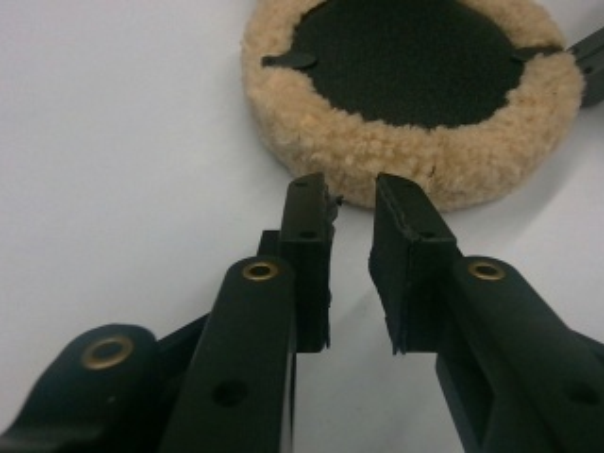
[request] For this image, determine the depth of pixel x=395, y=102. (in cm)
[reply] around 13.9 centimetres
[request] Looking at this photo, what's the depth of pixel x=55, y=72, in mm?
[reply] around 196 millimetres
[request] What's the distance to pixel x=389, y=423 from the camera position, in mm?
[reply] around 111 millimetres
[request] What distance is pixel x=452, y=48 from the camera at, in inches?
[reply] around 6.2 inches
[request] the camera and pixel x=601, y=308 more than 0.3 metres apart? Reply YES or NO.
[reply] NO
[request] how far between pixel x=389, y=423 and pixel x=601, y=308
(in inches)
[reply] around 3.1 inches
